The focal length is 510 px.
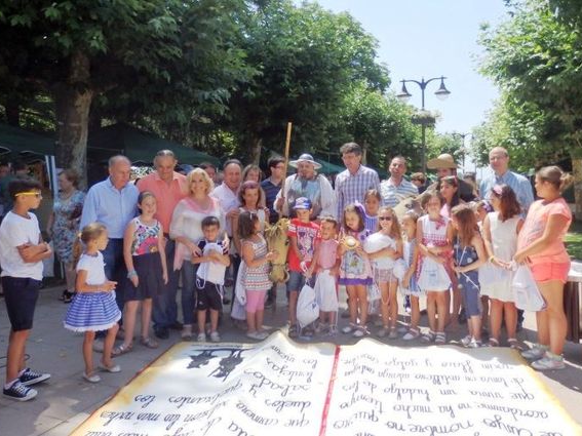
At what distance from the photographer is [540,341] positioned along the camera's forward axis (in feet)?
15.2

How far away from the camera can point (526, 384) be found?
395 centimetres

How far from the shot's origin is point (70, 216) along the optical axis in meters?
6.71

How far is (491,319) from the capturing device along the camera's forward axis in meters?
5.00

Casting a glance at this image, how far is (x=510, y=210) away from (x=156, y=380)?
11.5 feet

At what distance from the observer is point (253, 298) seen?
533cm

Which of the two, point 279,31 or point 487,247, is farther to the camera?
point 279,31

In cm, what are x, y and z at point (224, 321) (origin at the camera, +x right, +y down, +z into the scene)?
(-78, 122, 598)

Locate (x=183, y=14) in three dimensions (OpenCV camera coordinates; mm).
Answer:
(-1728, -3258, 8154)

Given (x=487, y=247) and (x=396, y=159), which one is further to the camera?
(x=396, y=159)

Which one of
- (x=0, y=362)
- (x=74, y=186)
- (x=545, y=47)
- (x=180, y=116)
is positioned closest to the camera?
(x=0, y=362)

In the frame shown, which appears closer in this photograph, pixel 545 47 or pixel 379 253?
pixel 379 253

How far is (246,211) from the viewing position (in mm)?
5376

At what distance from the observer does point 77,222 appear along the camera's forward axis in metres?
6.74

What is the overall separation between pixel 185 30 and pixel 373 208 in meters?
4.63

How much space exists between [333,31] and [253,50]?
267cm

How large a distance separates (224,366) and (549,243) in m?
2.94

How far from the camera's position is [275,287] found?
21.5 feet

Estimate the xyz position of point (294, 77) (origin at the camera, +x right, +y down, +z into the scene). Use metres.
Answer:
(0.08, -3.80, 13.74)

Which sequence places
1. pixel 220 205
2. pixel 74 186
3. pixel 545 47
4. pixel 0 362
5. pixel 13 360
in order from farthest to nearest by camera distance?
pixel 545 47
pixel 74 186
pixel 220 205
pixel 0 362
pixel 13 360

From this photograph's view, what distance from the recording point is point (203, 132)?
1648 centimetres

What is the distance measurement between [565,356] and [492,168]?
2.14 meters

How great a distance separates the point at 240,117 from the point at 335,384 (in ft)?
37.7
